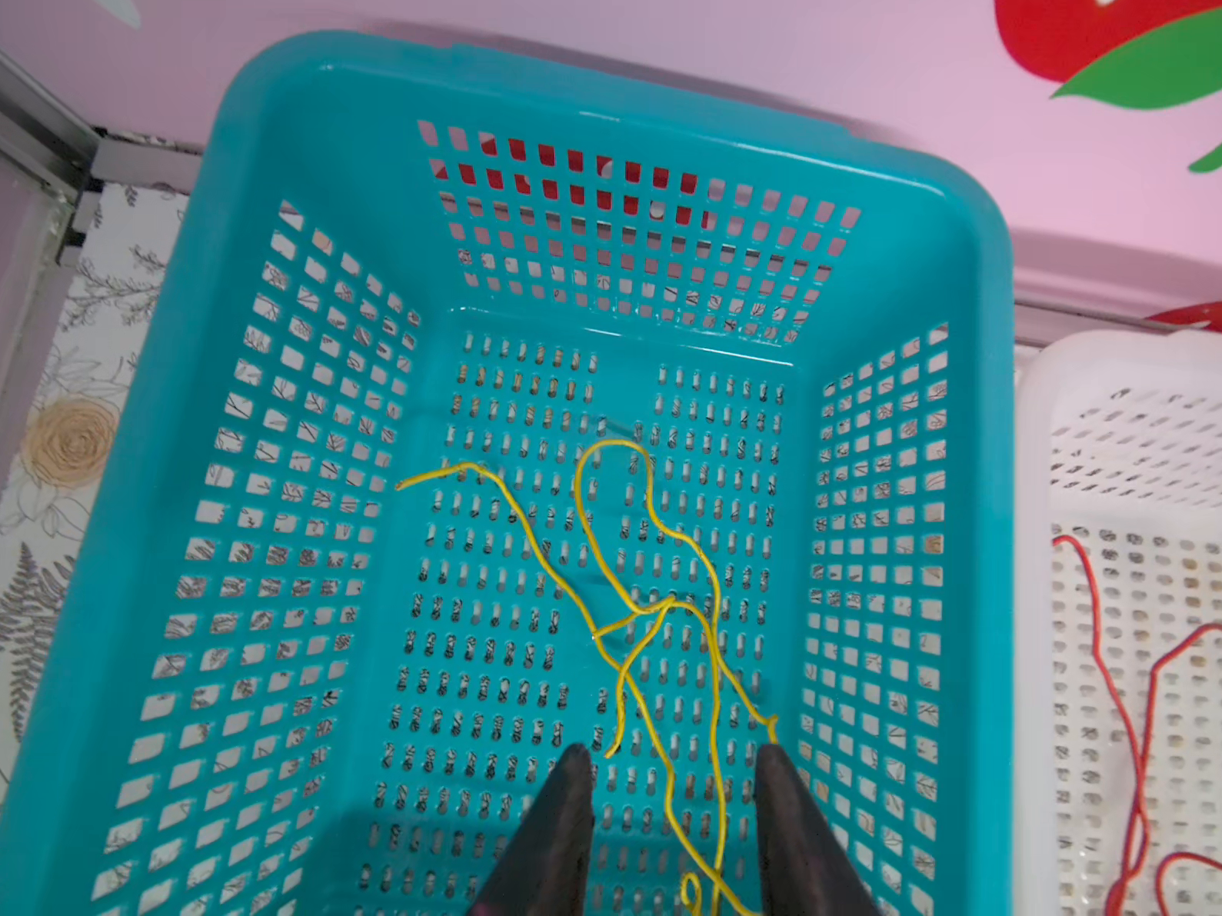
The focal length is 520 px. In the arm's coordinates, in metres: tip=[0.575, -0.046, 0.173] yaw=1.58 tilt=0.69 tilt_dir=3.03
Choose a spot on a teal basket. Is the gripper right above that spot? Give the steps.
Teal basket: at (991, 394)
Going straight down, the gripper lands at: (639, 668)
Error right in the picture: about 0.110 m
Error up in the picture: about 0.090 m
Picture right, in the arm's axes = (cos(yaw), sin(yaw)) = (cos(1.58), sin(1.58)) = (-0.009, 1.000)
Picture up, in the arm's axes = (-sin(yaw), cos(yaw)) = (-1.000, -0.009)
Move = error right * picture right + error up * picture up = 0.110 * (-0.009, 1.000) + 0.090 * (-1.000, -0.009) = (-0.091, 0.109) m
Goal = tip + move = (0.575, -0.046) + (-0.091, 0.109) = (0.484, 0.063) m
Length of the move = sqrt((-0.091)^2 + 0.109^2) = 0.142 m
Lined up (within 0.02 m)? 0.142 >= 0.02, so no
